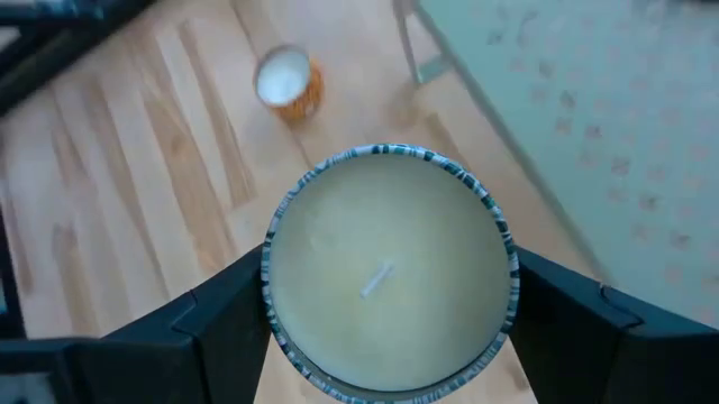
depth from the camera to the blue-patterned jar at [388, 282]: Its depth is about 8.9cm.
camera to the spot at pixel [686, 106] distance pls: It's 13.3cm away.
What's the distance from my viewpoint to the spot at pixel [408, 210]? The spot at pixel [408, 210] sits about 8.7cm away.
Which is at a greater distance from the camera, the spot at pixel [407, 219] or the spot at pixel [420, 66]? The farther one is the spot at pixel [420, 66].
